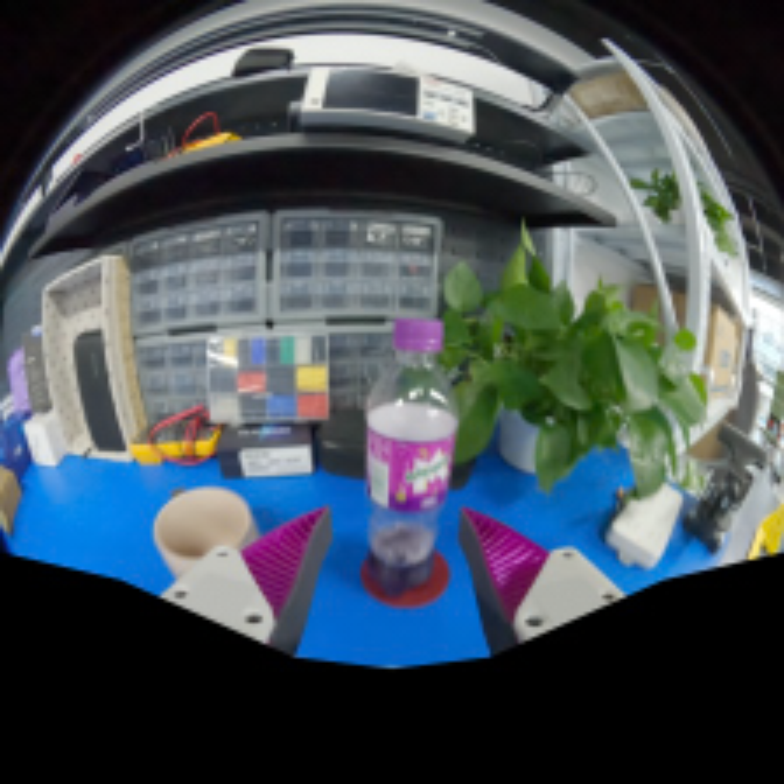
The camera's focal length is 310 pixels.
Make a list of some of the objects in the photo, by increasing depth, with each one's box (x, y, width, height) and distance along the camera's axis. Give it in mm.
plastic bottle: [368, 318, 90, 277]; 166 mm
green potted plant: [441, 224, 266, 273]; 223 mm
beige cup: [154, 486, 105, 92]; 225 mm
red round coaster: [360, 553, 88, 56]; 238 mm
cardboard box: [217, 424, 98, 56]; 387 mm
colorful component box: [206, 332, 123, 92]; 422 mm

